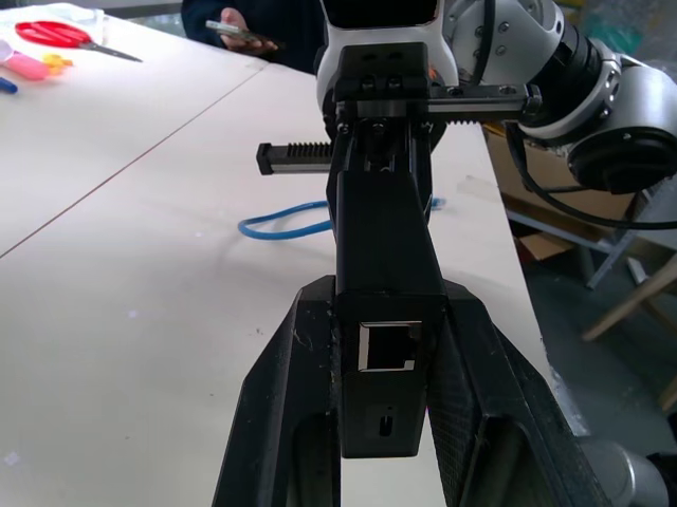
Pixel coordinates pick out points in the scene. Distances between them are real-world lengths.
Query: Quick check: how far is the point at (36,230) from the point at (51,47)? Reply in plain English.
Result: Best guess: 37.8 centimetres.
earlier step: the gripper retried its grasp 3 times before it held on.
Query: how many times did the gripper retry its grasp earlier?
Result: it retried its grasp 3 times.
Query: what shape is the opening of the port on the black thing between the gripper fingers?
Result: roughly square
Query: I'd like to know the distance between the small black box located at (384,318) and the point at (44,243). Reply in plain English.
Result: Straight line: 28.4 centimetres.
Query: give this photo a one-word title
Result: gripping
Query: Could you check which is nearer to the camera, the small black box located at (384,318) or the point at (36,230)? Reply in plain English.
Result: The small black box located at (384,318), I think.
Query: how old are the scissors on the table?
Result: i can't tell how old they are from a photo.
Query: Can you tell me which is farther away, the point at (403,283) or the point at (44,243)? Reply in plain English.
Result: It would be the point at (44,243).
